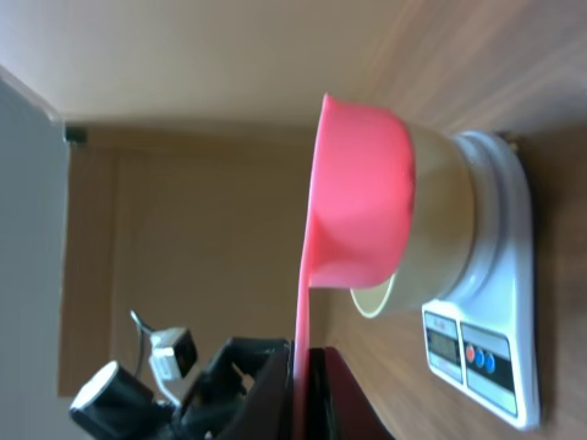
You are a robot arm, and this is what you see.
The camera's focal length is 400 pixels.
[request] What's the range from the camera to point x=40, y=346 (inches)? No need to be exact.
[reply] 93 in.
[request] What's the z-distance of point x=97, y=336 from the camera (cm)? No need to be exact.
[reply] 110 cm.
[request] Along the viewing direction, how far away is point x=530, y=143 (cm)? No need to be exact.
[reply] 28 cm.
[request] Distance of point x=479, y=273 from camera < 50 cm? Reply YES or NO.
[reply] YES.
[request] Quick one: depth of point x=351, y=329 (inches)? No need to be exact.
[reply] 32 in.
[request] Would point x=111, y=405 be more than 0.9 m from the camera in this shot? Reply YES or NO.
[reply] NO.
